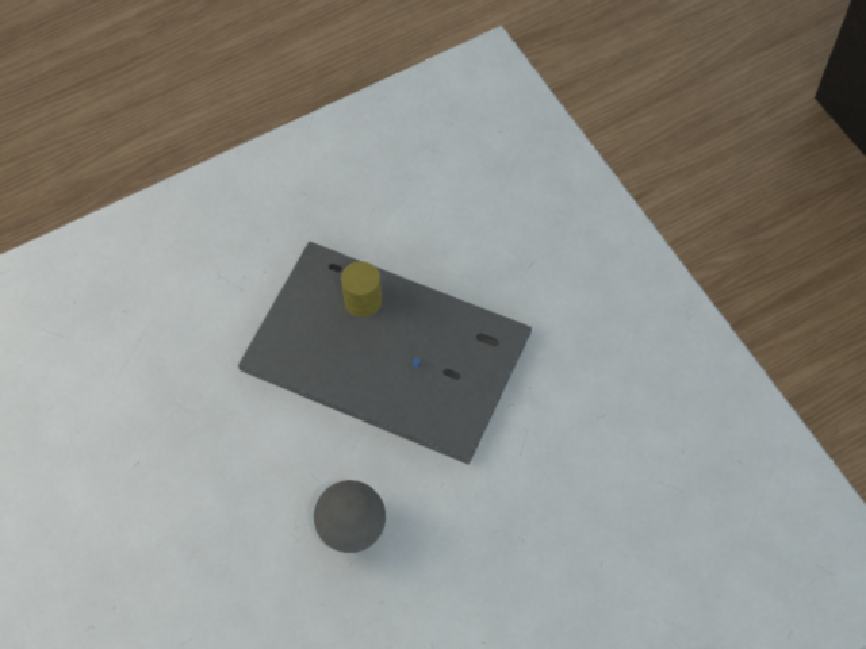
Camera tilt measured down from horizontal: 62°
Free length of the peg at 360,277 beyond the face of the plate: 0.040 meters
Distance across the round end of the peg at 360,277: 0.032 meters
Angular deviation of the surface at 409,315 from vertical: 90°
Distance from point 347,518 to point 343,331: 0.189 meters
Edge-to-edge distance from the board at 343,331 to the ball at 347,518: 0.062 meters
